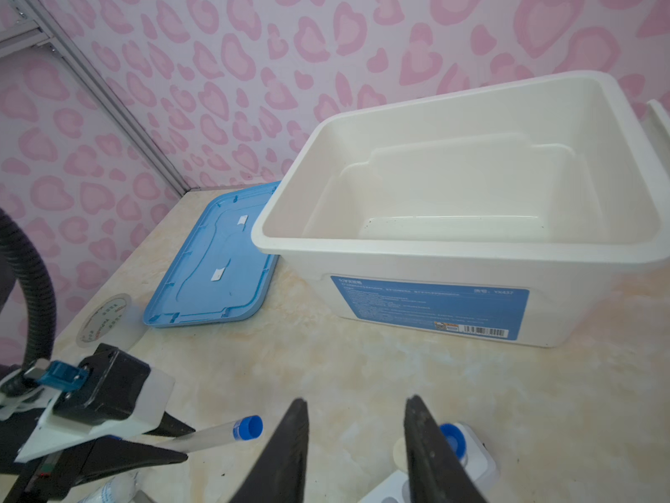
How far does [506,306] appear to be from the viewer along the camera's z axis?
0.779 feet

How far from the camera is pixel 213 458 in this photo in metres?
0.340

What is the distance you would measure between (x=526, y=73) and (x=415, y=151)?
0.202 meters

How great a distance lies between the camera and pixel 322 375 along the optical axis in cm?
35.5

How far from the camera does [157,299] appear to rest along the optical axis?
21.86 inches

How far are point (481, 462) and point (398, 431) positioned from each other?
93 millimetres

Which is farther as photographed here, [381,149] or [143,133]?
[143,133]

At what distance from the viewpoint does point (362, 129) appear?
1.283ft

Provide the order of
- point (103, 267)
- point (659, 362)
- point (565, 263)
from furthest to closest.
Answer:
point (103, 267), point (659, 362), point (565, 263)

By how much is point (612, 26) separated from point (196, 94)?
71.8 cm

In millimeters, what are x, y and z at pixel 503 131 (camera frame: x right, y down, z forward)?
(204, -135, 327)

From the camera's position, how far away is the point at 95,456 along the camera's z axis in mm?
207

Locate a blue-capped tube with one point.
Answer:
[454, 437]

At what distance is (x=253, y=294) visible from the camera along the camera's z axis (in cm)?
48.0

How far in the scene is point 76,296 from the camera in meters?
0.708

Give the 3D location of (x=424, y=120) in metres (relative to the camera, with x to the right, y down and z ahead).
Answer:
(0.116, -0.157, 0.354)

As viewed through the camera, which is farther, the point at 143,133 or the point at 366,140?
the point at 143,133

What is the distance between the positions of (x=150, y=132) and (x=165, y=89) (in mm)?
167
